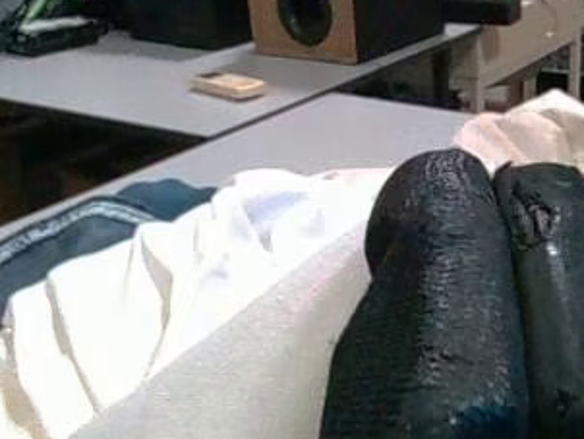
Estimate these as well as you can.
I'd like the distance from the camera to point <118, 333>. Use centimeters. 31.8 centimeters
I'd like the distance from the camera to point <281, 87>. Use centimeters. 97.7 centimeters
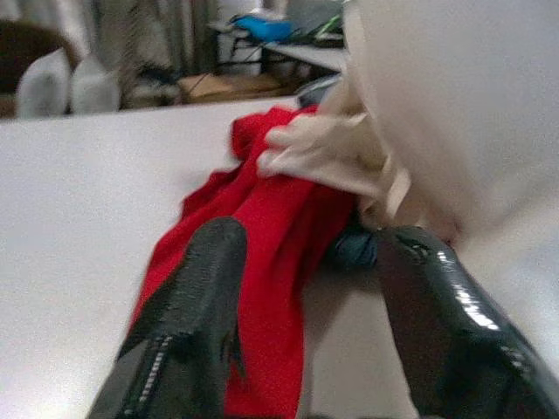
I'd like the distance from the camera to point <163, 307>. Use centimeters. 6.2 centimeters
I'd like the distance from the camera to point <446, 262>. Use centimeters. 7.2 centimeters
